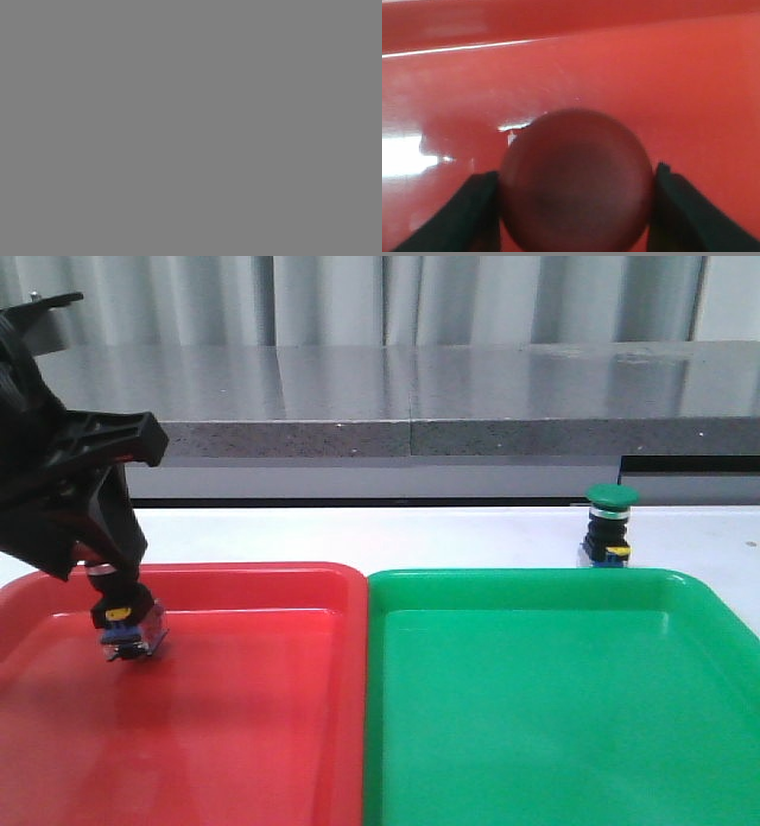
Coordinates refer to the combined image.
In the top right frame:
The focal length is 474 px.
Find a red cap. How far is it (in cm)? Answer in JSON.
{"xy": [576, 191], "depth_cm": 11.2}
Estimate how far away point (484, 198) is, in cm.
10.7
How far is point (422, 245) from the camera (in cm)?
8.3
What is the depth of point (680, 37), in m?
0.223
